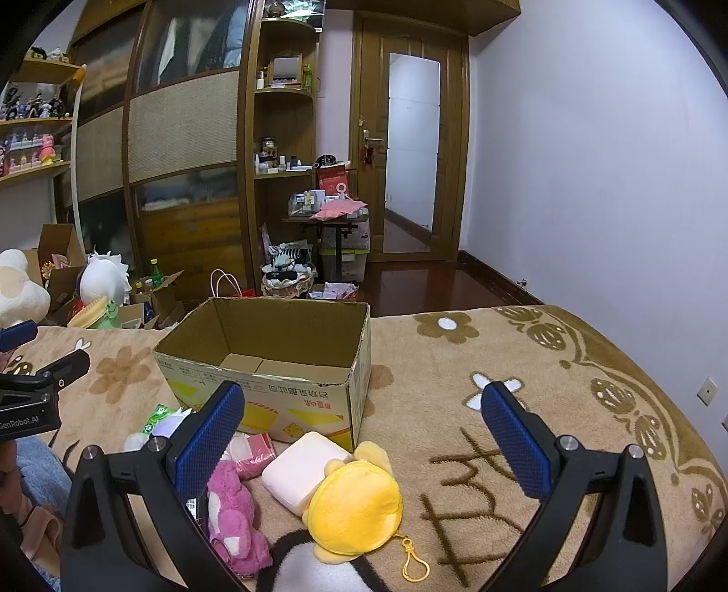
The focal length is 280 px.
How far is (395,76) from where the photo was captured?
1.53 meters

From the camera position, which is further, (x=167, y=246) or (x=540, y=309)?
(x=167, y=246)

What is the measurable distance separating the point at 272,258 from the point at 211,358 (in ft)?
3.62

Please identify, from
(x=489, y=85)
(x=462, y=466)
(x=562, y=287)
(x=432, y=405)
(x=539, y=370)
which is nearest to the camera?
(x=462, y=466)

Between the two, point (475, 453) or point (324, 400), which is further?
point (475, 453)

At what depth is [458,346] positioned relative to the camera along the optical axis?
442mm

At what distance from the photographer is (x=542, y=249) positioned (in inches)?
54.02

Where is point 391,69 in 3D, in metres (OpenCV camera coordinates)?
(0.208, -1.671, 1.498)

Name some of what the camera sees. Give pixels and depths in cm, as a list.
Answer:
- empty cardboard box (273, 346): 40.2 cm
- blanket (523, 364): 38.9 cm
- pink plush bear (232, 519): 15.4 cm
- yellow plush pouch (355, 506): 17.6 cm
- pale pink pack (305, 469): 21.2 cm

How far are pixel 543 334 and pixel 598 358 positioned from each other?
13.0 centimetres

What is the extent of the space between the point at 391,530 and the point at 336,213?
3.742ft

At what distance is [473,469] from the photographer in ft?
0.81

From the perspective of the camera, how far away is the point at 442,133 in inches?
69.62

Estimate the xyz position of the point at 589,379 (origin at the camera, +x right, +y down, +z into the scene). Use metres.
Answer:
(0.369, 0.125, 0.334)

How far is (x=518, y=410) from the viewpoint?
0.08m

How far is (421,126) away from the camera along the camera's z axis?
1745 mm

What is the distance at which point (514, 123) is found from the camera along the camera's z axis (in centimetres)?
134.6

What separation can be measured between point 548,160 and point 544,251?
0.54 metres
